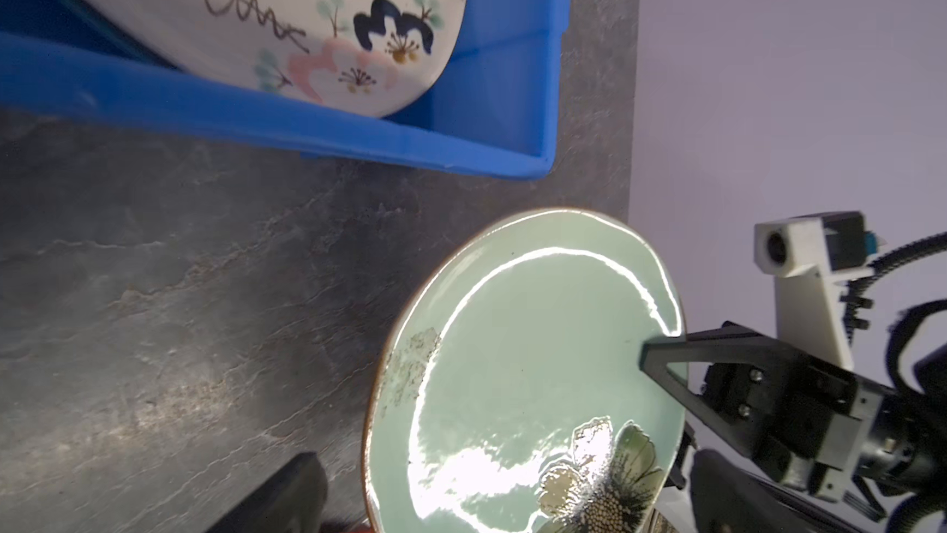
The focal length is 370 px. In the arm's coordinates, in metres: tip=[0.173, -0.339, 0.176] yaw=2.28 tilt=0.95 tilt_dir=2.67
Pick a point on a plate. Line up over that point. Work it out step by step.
Plate: at (522, 432)
Spot straight below the gripper: (248, 339)
Error right in the image ≈ 0.089 m
Error up in the image ≈ -0.051 m
Image right, in the arm's axes = (cos(yaw), sin(yaw)) = (cos(2.28), sin(2.28)) = (-0.651, 0.759)
Image up, in the arm's axes = (-sin(yaw), cos(yaw)) = (-0.759, -0.651)
Move = error right · image right + error up · image up = 0.089 · (-0.651, 0.759) + (-0.051) · (-0.759, -0.651) = (-0.019, 0.101) m
Target = tip + move = (0.173, -0.339) + (-0.019, 0.101) = (0.154, -0.238) m
Distance to move = √((-0.019)² + 0.101²) = 0.103 m
Lined up before the move (within 0.02 m)? 0.103 ≥ 0.02, so no
